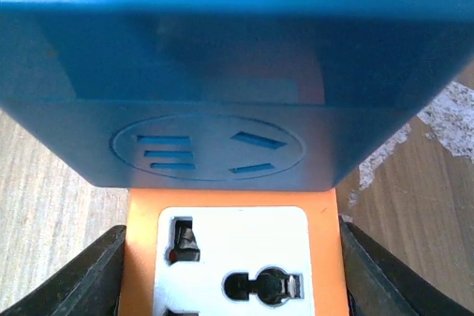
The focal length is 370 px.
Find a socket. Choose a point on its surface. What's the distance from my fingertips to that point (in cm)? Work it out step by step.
Where the fingertips would meet: at (232, 245), depth: about 9.6 cm
Socket: at (234, 270), depth: about 7.9 cm
Ahead = object depth - fingertip depth = 7.9 - 9.6 = -1.7 cm
Right of the fingertips: about 0.0 cm
Down from the fingertips: about 0.0 cm
Total distance = sqrt(ahead^2 + right^2 + down^2) = sqrt((-1.7)^2 + 0.0^2 + 0.0^2) = 1.7 cm
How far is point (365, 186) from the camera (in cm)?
11.8
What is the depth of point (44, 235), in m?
0.11
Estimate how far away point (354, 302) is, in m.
0.08
